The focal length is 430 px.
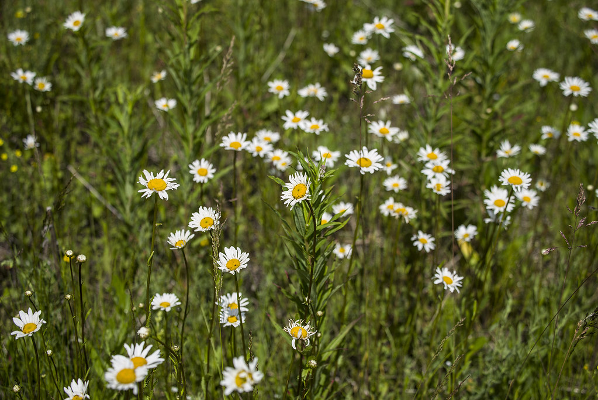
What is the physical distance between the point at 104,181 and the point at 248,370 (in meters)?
3.12

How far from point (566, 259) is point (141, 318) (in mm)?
2942

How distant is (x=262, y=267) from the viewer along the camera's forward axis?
3443 mm

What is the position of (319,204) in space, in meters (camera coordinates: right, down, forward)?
(0.09, 0.02, 1.78)

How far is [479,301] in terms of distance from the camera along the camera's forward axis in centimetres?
281

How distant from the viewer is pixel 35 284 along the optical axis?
223 centimetres

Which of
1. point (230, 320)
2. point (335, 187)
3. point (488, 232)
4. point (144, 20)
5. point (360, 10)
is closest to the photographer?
point (230, 320)

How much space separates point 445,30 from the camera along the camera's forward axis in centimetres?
284

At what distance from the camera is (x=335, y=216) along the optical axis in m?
1.80

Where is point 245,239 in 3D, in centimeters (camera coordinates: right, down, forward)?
(-45, 34, 362)

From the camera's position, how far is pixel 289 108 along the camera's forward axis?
4570 mm

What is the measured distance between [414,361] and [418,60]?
1.98 m

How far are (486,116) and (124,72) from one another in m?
3.90

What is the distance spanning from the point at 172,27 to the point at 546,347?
4.32m

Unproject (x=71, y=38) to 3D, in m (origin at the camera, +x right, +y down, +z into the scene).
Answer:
(-1.98, -1.40, 3.72)

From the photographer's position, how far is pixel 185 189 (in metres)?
3.03

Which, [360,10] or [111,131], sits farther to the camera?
[360,10]

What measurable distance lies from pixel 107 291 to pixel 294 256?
5.96 ft

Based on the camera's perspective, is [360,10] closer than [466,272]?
No

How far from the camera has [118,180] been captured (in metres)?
3.14

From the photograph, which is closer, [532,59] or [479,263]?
[479,263]

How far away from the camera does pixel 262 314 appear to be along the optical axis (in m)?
2.62

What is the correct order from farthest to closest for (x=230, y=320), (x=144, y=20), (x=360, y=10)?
(x=360, y=10), (x=144, y=20), (x=230, y=320)
